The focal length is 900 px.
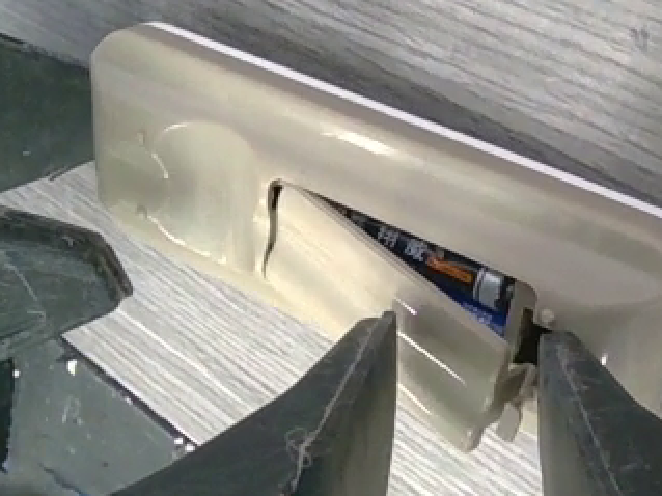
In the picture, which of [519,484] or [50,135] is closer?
[519,484]

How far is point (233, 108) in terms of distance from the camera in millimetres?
172

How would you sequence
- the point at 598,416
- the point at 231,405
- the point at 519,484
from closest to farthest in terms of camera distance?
1. the point at 598,416
2. the point at 519,484
3. the point at 231,405

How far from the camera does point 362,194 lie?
0.524 ft

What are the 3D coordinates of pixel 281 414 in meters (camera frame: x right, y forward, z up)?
(-0.005, 0.104, -0.019)

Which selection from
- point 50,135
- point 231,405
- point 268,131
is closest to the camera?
point 268,131

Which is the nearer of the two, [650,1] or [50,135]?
[650,1]

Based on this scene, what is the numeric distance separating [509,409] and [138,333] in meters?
0.153

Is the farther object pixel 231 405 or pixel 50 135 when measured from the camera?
pixel 231 405

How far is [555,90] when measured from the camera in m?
0.155

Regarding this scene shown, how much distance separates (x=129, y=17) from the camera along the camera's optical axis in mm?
231

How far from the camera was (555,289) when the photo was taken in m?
0.143

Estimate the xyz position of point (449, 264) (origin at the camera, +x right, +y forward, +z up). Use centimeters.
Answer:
(2.1, 15.6, -0.3)

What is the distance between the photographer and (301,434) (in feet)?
0.316

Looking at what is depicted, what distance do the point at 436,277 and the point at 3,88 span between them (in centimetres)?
12.3

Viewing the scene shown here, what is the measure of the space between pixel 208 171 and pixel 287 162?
2.1 centimetres

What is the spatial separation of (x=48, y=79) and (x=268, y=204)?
8.2 centimetres

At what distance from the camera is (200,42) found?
0.185m

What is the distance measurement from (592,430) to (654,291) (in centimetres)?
4.9

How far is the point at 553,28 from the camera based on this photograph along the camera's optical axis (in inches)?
5.95

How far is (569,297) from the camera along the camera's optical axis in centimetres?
14.2

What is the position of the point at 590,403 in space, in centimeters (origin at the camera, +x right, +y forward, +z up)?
(3.0, 10.1, -1.8)

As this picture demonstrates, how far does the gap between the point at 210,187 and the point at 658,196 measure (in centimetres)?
8.6
